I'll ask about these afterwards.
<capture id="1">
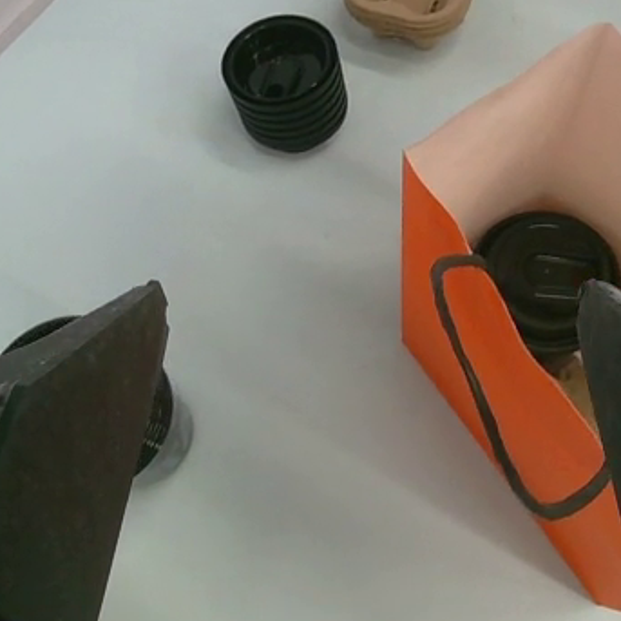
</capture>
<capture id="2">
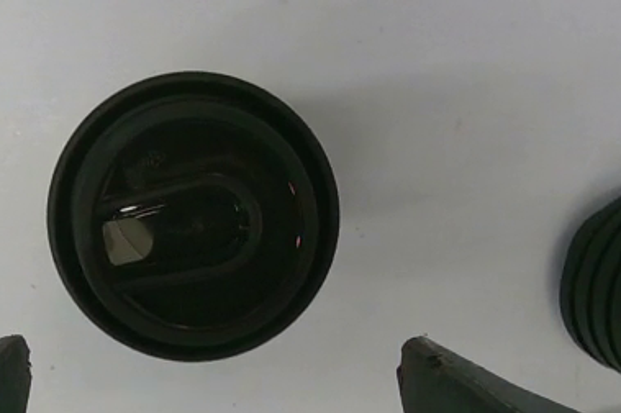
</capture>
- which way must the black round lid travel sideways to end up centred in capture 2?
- right
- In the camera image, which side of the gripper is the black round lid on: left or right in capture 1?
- right
